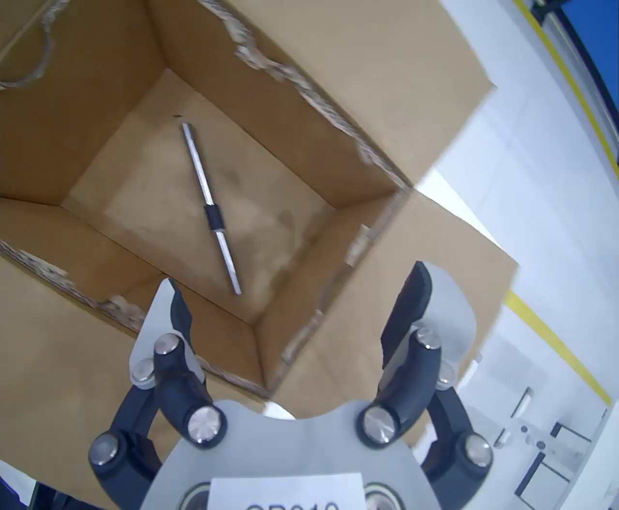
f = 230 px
What's the depth to point (x=539, y=195)?

139.4 cm

Tell me the distance from the viewpoint to point (x=175, y=66).

25.8 cm

point (x=403, y=247) further from lens than point (x=224, y=153)

No

Estimate the camera's range to point (x=470, y=252).

22.4 cm

Need to know the nearer one: point (x=492, y=490) or point (x=202, y=246).

Point (x=202, y=246)

Estimate how far point (x=539, y=195) lies from point (x=202, y=246) in the physical scene.

205.0 cm

If you measured straight from point (x=470, y=252) to point (x=403, y=247) with a ruler, what would you get?

7.3 cm

